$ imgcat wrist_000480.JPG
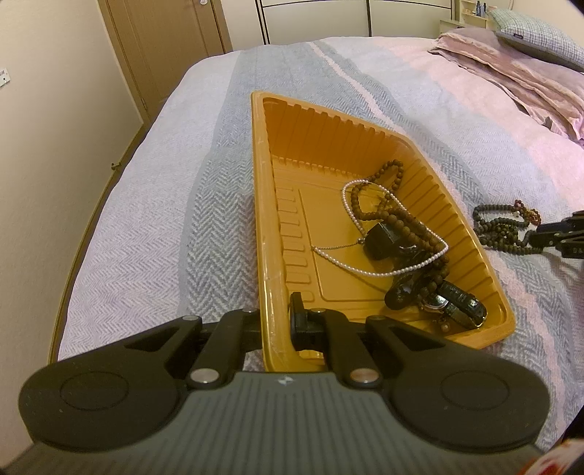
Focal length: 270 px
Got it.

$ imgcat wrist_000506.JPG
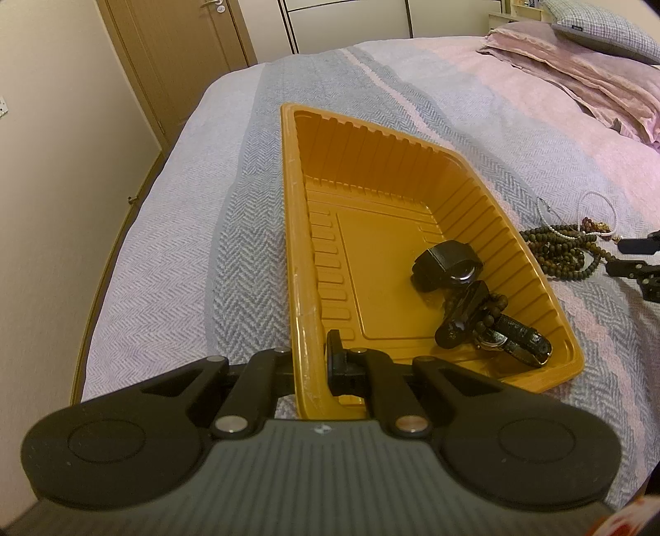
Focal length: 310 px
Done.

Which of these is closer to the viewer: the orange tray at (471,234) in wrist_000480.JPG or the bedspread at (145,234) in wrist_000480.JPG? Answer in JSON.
{"result": "orange tray"}
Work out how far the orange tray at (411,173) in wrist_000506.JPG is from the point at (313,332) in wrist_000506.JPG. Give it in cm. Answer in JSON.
{"result_cm": 24.5}
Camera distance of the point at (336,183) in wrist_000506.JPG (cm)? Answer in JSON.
{"result_cm": 28.8}
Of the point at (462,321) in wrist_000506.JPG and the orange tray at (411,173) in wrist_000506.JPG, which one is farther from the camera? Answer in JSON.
{"result": "orange tray at (411,173) in wrist_000506.JPG"}
